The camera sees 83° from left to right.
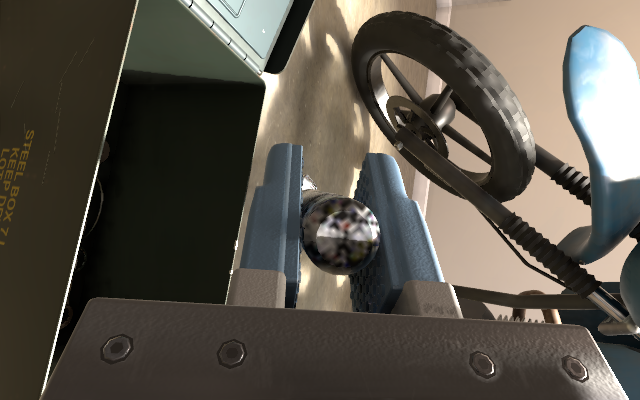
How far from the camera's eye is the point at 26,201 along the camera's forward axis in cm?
20.7

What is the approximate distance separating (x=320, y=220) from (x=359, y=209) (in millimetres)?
10

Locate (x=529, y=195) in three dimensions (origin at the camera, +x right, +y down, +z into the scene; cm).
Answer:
(128.2, -2.8, 223.3)

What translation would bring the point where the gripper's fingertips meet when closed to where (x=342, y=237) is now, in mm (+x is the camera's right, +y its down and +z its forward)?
(3, 13, -43)

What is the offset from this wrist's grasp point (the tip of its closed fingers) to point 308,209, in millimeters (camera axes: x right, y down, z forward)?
(-5, 6, -33)

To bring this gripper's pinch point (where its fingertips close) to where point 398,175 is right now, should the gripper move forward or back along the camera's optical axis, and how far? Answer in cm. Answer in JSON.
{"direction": "back", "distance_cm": 1.9}

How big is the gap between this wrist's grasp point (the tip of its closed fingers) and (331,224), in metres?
0.044

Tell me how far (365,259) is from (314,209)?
1.8 centimetres

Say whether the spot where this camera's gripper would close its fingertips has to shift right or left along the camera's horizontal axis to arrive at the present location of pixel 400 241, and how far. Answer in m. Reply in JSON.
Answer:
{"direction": "right", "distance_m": 0.018}

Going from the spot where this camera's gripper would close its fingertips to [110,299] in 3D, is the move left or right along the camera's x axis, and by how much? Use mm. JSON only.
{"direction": "left", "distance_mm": 38}

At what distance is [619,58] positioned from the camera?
0.491 m

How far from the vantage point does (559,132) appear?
7.329ft

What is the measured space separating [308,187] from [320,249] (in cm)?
19.5

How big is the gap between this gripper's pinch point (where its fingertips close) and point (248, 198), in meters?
0.527

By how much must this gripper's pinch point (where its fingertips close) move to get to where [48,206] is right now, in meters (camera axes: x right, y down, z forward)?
(-0.151, 0.007, 0.068)

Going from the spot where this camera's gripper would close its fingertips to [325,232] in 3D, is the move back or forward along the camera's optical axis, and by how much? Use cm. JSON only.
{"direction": "back", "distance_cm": 4.3}

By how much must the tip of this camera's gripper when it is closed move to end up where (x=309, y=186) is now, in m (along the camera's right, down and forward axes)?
(-0.011, -0.007, 0.158)

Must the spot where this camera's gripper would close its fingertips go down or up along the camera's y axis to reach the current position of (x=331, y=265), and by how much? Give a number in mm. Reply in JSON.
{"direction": "down", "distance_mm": 19}

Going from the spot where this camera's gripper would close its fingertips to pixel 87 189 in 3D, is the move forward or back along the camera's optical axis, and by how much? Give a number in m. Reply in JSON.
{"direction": "forward", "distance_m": 0.059}

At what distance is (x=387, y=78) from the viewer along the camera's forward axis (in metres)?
1.490
